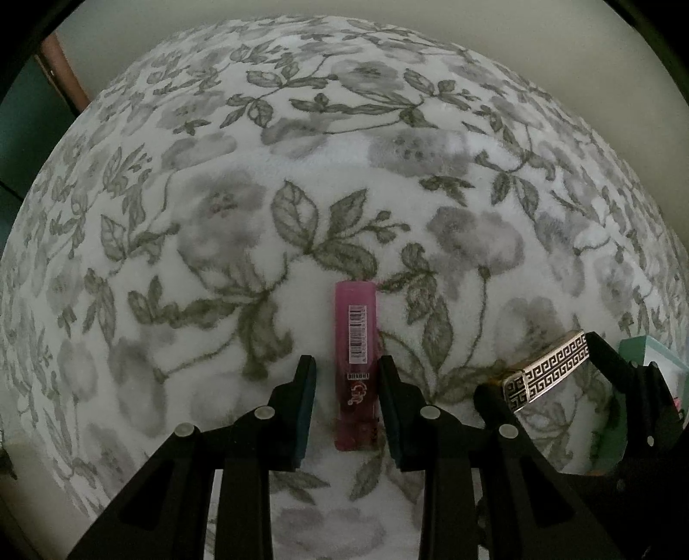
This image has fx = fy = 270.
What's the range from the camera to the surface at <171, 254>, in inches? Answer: The camera is 5.3 in from the surface at <171, 254>.
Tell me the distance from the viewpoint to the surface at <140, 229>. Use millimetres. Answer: It's 139 mm away.
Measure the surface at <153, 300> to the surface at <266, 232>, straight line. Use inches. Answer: It comes to 3.2 in.
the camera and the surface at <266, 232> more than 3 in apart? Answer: Yes
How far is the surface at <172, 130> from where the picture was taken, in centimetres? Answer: It's 16.3 cm away.
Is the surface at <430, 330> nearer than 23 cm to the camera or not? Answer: Yes
